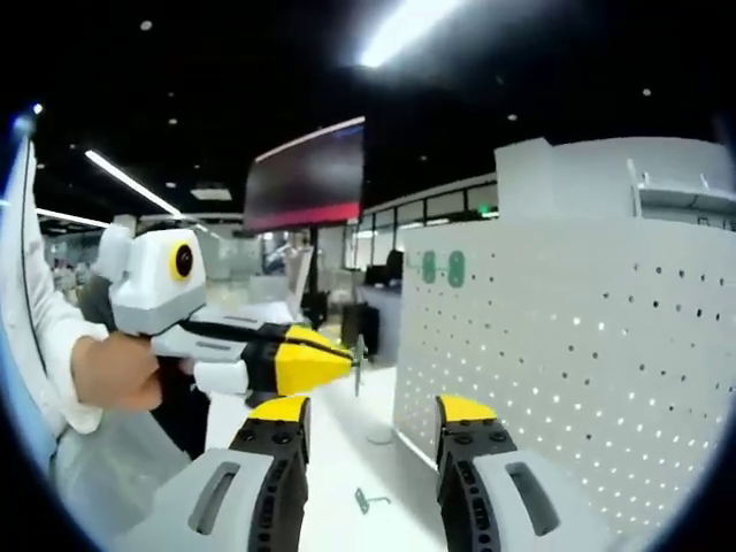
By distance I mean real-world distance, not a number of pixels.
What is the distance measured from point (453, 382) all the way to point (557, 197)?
2.75m

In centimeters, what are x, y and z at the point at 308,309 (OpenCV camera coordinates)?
(-25.3, 10.1, 94.0)

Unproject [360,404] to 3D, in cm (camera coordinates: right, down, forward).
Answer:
(-2.7, 27.0, 50.3)

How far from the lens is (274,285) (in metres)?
3.90

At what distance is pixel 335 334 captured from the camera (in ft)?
11.11

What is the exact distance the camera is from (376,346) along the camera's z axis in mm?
2644

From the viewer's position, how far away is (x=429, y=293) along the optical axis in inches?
13.09

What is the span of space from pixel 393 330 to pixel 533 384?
2315 mm

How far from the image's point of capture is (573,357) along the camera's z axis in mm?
154

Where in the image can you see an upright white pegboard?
[598,357]

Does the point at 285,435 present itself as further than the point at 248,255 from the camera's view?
No

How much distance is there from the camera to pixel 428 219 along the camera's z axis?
4.59 metres

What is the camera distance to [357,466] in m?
0.31

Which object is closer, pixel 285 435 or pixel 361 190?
pixel 285 435

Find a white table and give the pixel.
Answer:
(345, 453)

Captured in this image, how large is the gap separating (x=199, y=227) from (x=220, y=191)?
1113 mm

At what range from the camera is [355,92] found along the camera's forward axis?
71.53 inches

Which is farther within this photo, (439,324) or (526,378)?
(439,324)

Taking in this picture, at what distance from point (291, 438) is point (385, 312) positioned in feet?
8.26
